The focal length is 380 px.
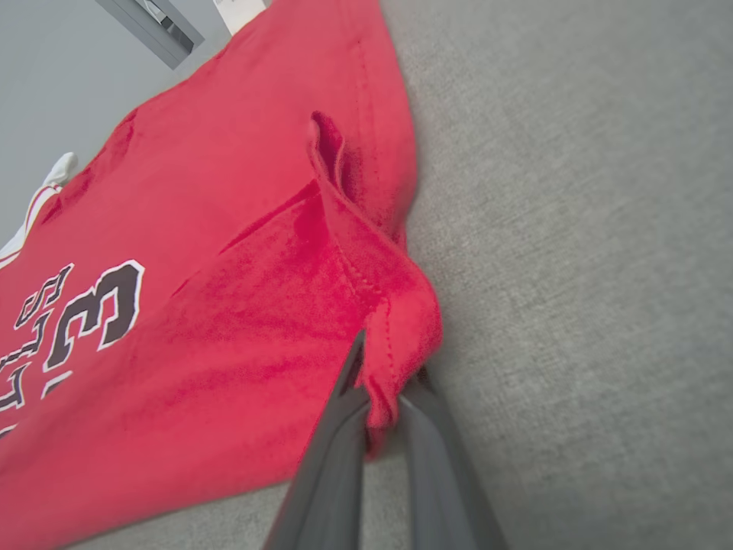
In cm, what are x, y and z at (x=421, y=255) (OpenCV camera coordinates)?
(1.5, -0.5, 10.1)

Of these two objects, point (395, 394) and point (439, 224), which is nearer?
point (395, 394)

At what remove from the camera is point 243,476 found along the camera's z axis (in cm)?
10.2

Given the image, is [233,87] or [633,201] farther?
[233,87]

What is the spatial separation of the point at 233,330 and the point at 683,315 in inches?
4.67

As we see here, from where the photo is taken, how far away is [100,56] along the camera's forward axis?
1.900ft

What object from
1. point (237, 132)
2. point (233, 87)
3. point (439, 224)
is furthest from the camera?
point (233, 87)

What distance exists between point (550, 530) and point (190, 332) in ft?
0.392

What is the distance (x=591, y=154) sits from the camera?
3.49 inches

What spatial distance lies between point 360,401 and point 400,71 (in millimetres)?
117

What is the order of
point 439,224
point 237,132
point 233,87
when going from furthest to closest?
point 233,87 > point 237,132 > point 439,224

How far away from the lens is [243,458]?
4.02 inches

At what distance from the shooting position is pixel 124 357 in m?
0.141

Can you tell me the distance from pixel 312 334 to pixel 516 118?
83mm

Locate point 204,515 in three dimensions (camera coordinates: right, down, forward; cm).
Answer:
(-4.8, 7.1, 10.7)

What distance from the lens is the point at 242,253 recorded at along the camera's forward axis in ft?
0.420

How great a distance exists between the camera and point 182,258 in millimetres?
164

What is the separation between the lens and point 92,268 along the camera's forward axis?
212 millimetres

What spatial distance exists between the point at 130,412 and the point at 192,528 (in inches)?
1.92

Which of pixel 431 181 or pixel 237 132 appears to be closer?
pixel 431 181

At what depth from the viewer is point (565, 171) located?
0.297ft

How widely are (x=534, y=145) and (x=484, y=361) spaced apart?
0.190 feet

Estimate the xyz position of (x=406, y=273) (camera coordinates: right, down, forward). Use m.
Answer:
(0.010, 0.000, 0.092)
